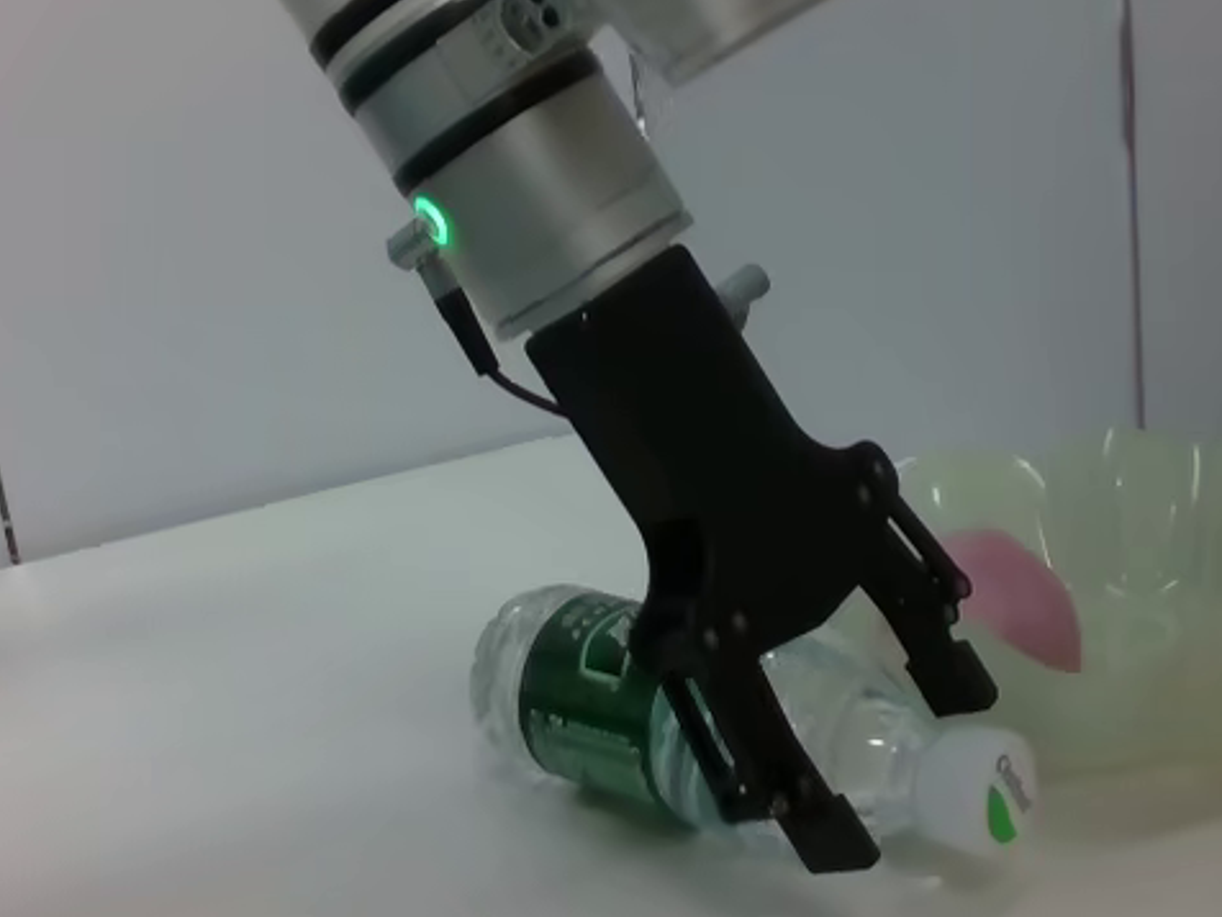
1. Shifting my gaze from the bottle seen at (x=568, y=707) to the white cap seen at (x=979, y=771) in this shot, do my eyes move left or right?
right
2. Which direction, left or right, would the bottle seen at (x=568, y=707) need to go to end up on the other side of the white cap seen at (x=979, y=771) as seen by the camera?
right
